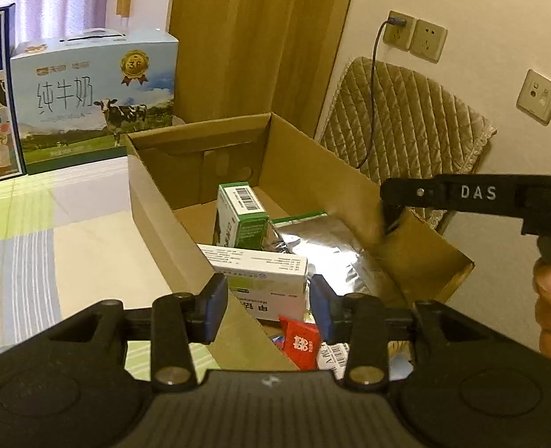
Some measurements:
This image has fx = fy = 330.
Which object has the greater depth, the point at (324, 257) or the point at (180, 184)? The point at (180, 184).
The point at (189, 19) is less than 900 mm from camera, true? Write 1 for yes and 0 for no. 1
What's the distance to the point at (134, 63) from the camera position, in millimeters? 435 mm.
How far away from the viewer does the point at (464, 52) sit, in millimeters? 575 mm.
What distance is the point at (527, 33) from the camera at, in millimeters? 441 mm.
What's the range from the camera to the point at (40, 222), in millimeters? 374 mm.
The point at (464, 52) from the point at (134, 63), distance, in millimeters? 671 mm.
